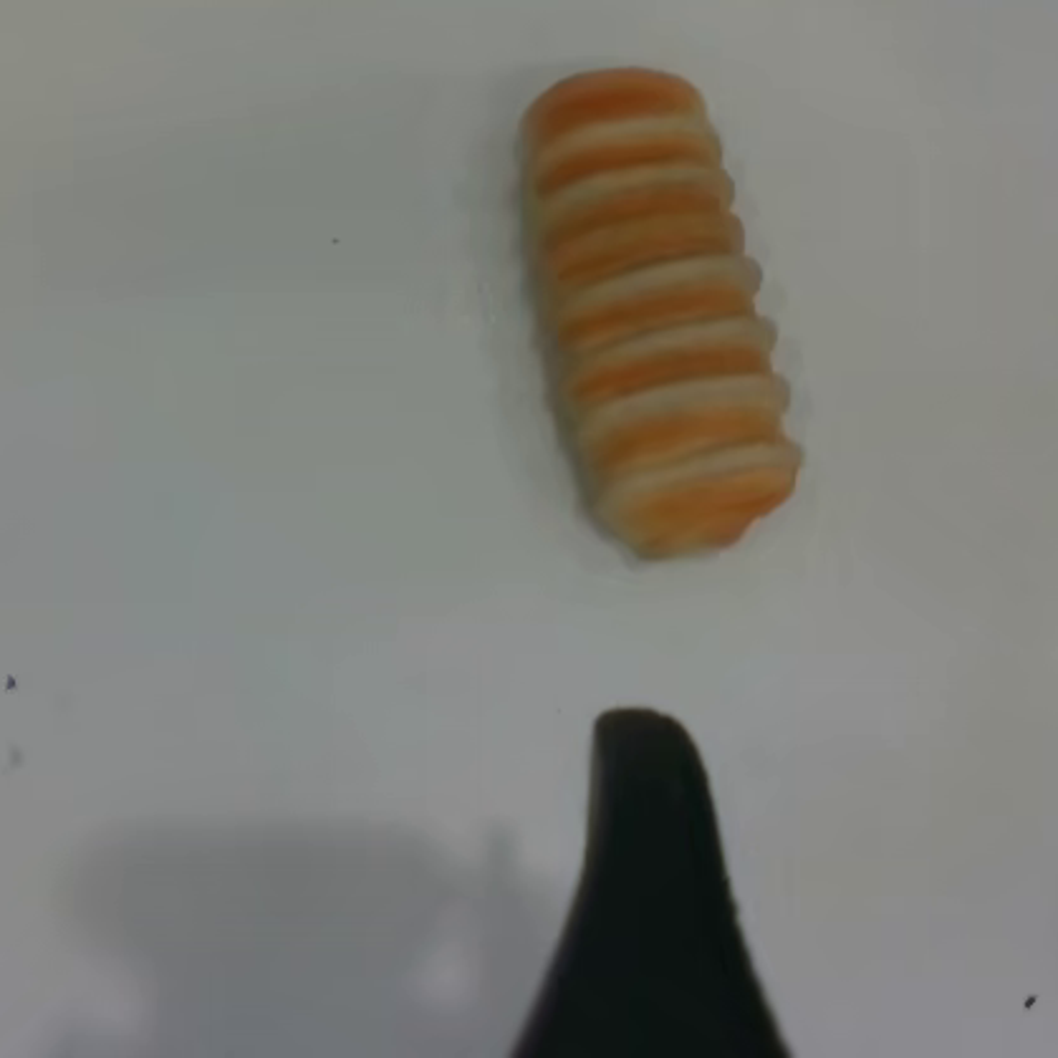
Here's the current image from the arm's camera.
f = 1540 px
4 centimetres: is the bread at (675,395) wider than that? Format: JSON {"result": true}
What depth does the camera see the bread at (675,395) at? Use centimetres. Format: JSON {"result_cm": 43.1}
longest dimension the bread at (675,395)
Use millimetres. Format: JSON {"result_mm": 146}
